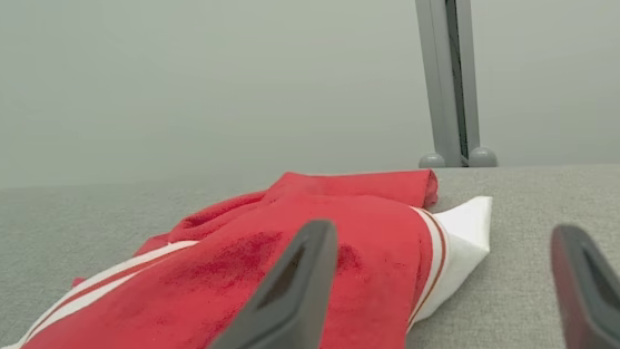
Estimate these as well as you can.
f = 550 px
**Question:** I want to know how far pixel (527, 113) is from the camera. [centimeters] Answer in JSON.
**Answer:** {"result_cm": 67.4}

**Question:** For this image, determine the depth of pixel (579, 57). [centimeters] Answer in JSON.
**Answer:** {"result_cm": 61.4}

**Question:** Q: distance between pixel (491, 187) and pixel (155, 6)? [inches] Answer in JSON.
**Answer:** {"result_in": 22.3}

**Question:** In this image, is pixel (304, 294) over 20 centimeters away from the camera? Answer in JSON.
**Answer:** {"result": false}

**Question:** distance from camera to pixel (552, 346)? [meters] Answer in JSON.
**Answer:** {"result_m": 0.233}

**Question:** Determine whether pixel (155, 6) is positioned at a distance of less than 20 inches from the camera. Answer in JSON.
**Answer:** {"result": false}

